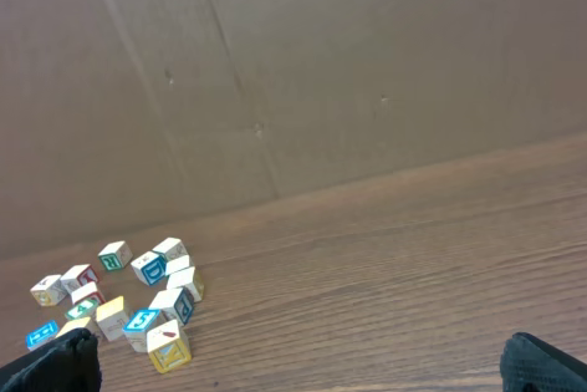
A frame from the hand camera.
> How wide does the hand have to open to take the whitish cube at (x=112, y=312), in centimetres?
3.4 cm.
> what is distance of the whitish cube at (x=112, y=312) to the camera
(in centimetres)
43.3 cm.
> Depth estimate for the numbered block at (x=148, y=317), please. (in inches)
15.9 in.
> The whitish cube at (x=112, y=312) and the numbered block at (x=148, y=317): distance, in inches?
2.3 in.
